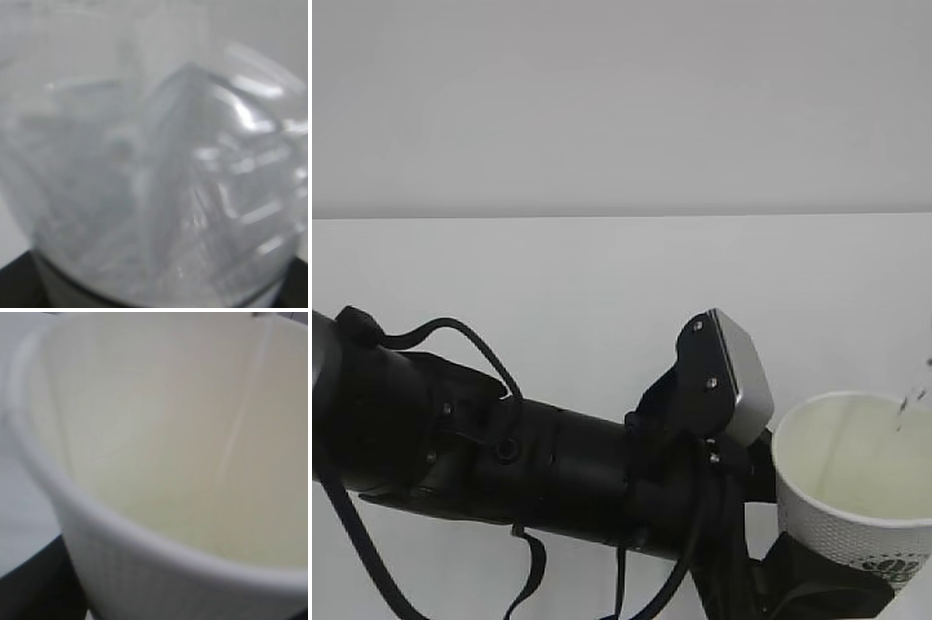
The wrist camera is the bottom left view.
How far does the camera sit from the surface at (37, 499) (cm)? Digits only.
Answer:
26.0
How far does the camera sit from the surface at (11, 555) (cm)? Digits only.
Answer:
22.4
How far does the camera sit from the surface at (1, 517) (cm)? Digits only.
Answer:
24.4
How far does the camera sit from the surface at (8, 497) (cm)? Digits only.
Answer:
25.8
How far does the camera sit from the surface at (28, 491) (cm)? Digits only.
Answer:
26.5
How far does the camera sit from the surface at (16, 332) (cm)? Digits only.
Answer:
46.1
